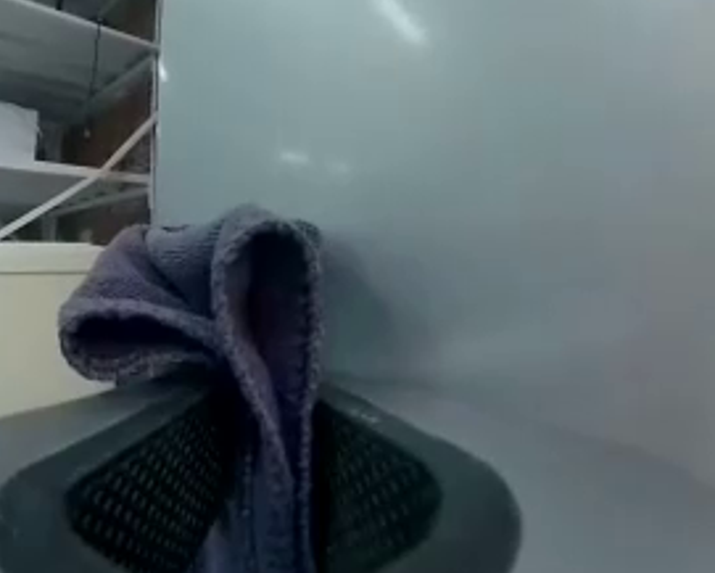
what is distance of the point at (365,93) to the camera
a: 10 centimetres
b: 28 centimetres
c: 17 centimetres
a
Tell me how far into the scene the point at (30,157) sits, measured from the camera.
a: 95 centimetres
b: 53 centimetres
a
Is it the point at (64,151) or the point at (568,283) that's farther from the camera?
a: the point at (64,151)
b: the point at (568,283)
a
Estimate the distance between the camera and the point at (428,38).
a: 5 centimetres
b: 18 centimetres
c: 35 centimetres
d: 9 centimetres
d
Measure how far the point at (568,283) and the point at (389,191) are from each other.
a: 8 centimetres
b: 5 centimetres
b
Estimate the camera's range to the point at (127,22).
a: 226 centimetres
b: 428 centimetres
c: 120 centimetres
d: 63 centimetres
c
